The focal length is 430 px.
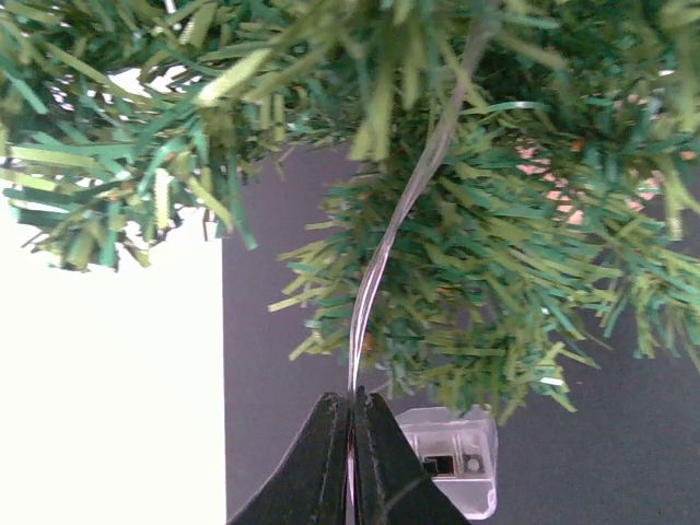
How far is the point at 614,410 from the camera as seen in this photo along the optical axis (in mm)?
271

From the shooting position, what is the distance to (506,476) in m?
0.317

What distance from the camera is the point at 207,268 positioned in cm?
62.0

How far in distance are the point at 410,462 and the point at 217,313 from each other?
1.954 feet

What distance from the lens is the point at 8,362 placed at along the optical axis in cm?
44.4

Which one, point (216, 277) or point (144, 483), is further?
point (216, 277)

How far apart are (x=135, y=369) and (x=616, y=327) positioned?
0.519m

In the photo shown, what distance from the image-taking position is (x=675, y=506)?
24.7 cm

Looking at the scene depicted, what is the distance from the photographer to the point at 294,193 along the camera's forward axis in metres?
0.515

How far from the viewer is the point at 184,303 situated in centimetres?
58.8

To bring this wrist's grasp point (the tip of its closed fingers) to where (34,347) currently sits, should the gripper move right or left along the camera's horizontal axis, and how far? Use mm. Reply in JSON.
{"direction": "left", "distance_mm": 345}

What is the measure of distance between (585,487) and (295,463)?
296mm

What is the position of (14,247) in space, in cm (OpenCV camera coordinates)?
(-36.7, -1.9, 46.2)

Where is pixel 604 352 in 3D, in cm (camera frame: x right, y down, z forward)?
(16.4, 5.7, 27.6)

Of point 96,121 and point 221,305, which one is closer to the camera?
point 96,121

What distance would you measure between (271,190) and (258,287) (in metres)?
0.125

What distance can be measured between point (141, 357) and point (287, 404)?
199 millimetres

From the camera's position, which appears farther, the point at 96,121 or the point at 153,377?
the point at 153,377

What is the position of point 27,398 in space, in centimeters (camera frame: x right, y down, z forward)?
(-34.5, 14.2, 45.2)

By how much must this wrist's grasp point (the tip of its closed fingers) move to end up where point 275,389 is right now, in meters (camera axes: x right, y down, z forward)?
(-0.094, 0.118, 0.427)

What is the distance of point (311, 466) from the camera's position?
0.200ft

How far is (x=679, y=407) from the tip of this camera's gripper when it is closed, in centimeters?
24.9

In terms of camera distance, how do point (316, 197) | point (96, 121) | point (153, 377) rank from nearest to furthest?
point (96, 121), point (316, 197), point (153, 377)

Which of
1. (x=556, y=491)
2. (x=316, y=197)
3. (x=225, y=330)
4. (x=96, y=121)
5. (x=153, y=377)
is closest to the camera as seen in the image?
(x=96, y=121)

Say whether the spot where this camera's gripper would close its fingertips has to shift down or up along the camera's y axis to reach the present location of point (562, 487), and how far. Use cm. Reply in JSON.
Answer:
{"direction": "down", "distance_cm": 11.8}

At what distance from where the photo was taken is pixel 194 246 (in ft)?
1.999

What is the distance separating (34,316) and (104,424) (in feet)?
0.484
